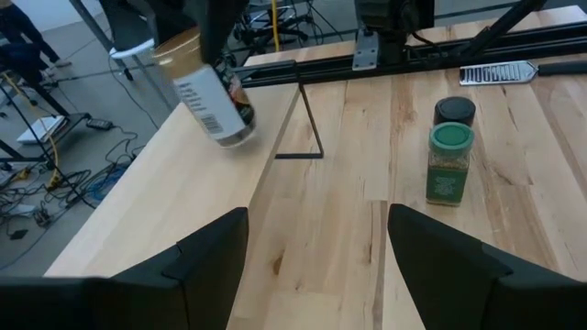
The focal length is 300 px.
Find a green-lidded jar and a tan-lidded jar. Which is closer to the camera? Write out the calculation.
Green-lidded jar: pixel (451, 134), depth ~ 32.5 cm
Tan-lidded jar: pixel (208, 90), depth ~ 27.0 cm
Depths: 27.0 < 32.5
Closer: tan-lidded jar
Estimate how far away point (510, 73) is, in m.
0.52
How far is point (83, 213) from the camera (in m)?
1.86
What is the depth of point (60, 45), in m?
3.83
